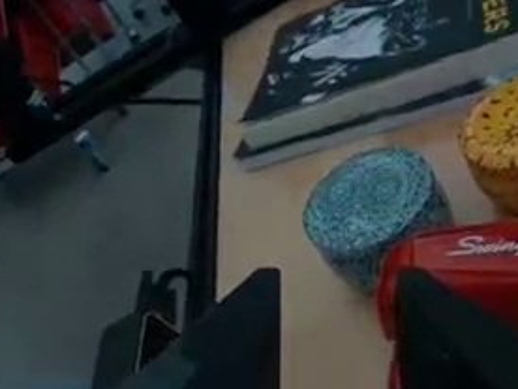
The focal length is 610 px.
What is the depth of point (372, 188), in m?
0.266
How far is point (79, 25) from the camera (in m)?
2.740
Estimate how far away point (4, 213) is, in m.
2.648
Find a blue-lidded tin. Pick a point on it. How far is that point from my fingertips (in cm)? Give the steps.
Where the fingertips would meet: pixel (337, 296), depth ~ 10.9 cm
Blue-lidded tin: pixel (378, 200), depth ~ 26.0 cm
Forward = object depth - fingertip depth = 26.0 - 10.9 = 15.1 cm
Right of the fingertips ~ 3.2 cm
Down from the fingertips ~ -1.5 cm
Distance = sqrt(forward**2 + right**2 + down**2) = sqrt(15.1**2 + 3.2**2 + (-1.5)**2) = 15.5 cm
